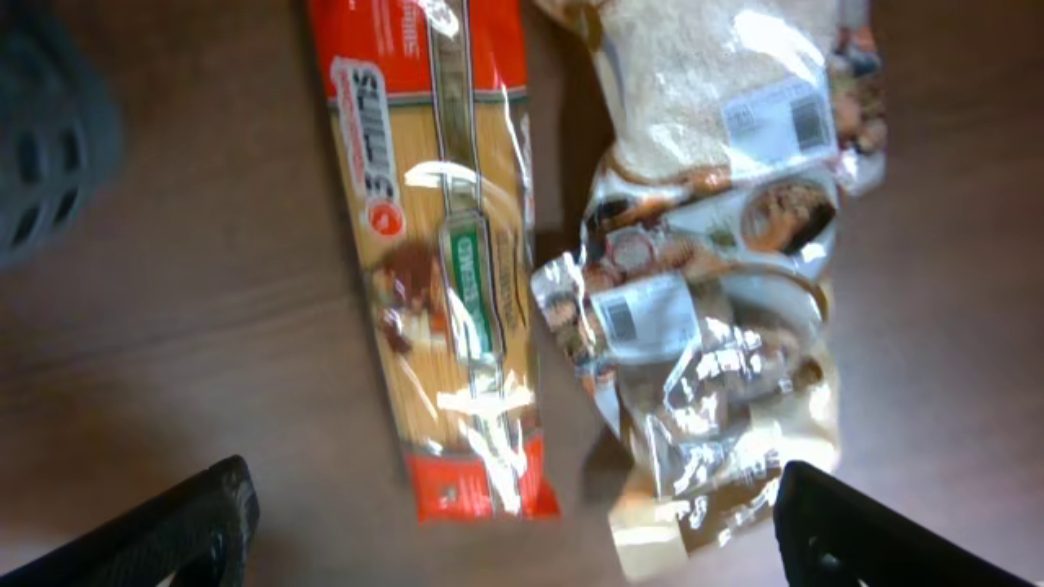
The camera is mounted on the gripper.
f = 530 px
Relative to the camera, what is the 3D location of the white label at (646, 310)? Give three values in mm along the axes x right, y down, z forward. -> [67, 9, 273]
